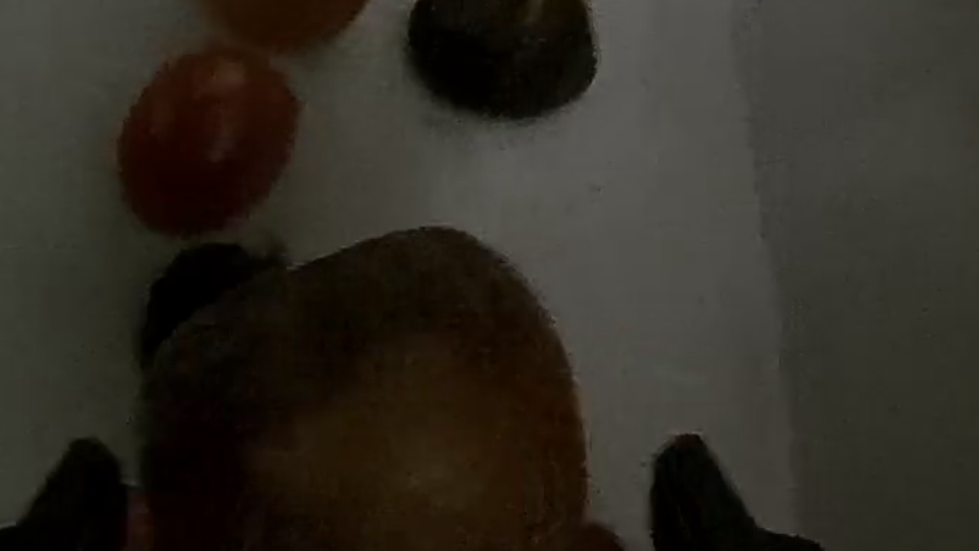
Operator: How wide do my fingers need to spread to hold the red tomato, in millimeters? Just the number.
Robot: 33
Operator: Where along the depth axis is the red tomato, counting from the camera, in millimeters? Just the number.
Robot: 173
